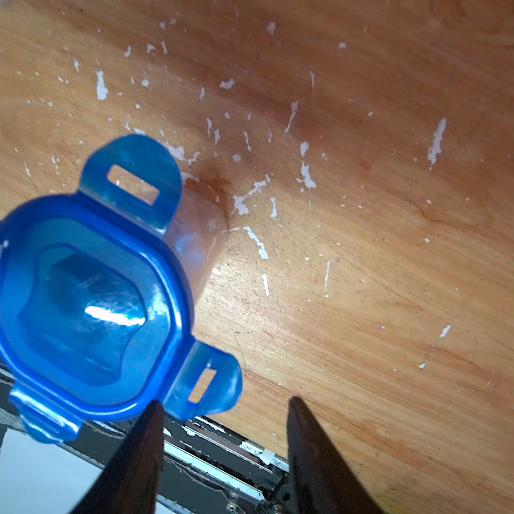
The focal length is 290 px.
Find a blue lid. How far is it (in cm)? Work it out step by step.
Position in the image: (74, 270)
Edge pixels: (61, 195), (129, 418)
Apparent size = sqrt((129 - 61)^2 + (418 - 195)^2) = 233 px
Physical size ≈ 8.1 cm
Depth = focal length * physical size / apparent size = 290 * 8.1 / 233 = 10.1 cm
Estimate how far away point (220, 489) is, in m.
0.311
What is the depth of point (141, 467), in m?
0.071
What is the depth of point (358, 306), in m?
0.240
